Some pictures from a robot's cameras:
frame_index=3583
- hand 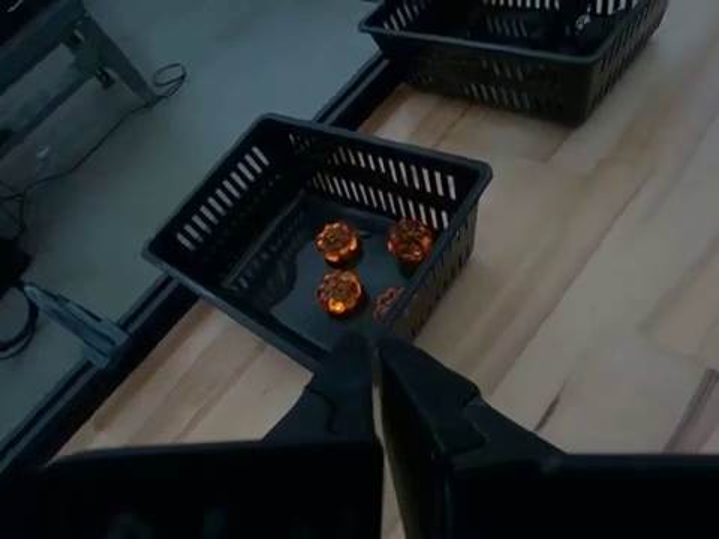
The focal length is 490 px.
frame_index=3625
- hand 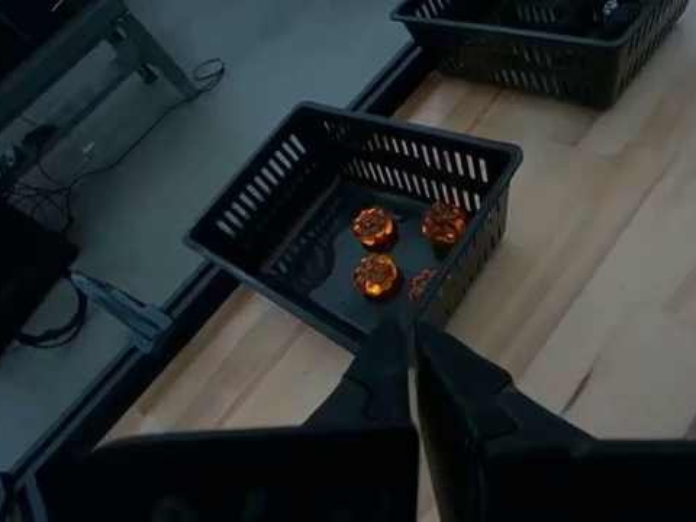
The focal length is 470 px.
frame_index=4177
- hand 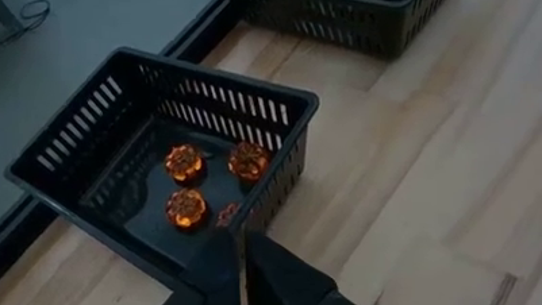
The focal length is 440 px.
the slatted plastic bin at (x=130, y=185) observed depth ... 279 mm
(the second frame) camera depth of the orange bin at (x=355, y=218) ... 290 mm
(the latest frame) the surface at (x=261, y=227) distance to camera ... 224 mm
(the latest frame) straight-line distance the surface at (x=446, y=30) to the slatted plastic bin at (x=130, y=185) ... 224 mm
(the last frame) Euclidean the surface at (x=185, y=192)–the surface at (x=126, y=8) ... 2065 mm
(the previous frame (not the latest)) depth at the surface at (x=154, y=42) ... 2341 mm
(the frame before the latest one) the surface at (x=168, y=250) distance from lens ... 1795 mm
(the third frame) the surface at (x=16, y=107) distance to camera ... 1830 mm
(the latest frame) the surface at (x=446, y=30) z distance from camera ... 292 mm
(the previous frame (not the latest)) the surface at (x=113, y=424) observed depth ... 289 mm
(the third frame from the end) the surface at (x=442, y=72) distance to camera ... 296 mm
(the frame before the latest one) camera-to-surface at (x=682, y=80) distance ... 239 mm
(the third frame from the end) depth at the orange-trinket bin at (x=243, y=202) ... 292 mm
